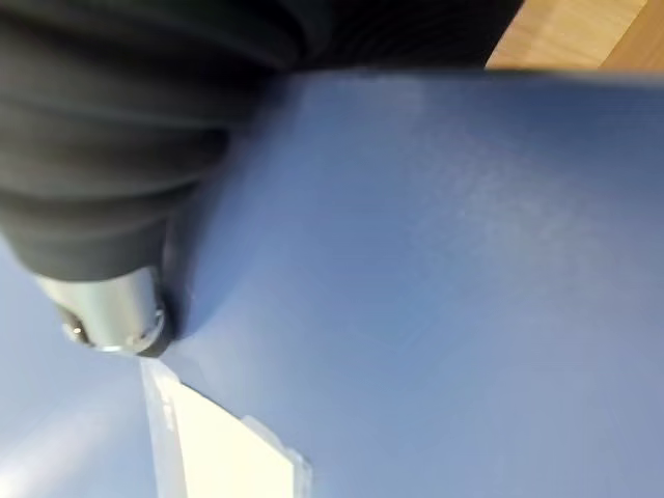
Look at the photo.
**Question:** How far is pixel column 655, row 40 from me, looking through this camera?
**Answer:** 16.8 inches

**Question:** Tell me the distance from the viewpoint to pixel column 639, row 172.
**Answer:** 3.6 inches

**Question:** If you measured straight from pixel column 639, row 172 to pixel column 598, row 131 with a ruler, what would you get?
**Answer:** 0.7 inches

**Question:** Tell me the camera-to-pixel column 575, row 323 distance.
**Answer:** 4.2 inches

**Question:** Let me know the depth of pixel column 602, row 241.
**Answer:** 3.9 inches

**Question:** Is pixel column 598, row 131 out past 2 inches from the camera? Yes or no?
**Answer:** yes

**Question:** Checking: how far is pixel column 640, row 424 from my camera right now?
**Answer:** 4.0 inches

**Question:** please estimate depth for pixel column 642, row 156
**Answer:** 3.5 inches

